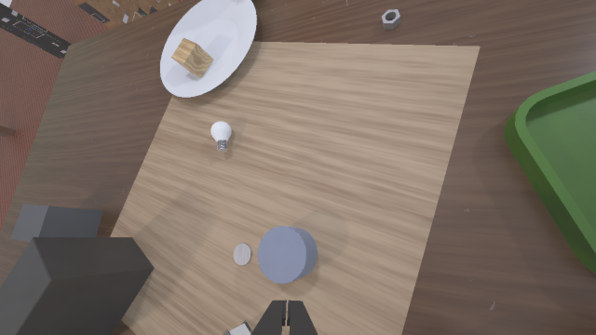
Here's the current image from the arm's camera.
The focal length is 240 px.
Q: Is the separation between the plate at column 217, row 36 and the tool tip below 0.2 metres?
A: Nope.
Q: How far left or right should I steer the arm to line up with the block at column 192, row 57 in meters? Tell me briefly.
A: About 0.133 metres left, I think.
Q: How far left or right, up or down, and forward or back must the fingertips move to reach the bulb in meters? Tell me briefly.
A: Estimate: 0.083 metres left, 0.102 metres up and 0.151 metres forward.
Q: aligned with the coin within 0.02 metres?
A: Nope.
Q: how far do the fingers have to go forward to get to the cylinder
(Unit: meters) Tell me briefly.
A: Still 0.060 metres.
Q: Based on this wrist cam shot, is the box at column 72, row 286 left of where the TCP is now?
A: Yep.
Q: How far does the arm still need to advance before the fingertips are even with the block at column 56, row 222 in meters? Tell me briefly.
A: 0.167 metres ahead.
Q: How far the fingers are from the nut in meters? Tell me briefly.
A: Looks like 0.281 metres.
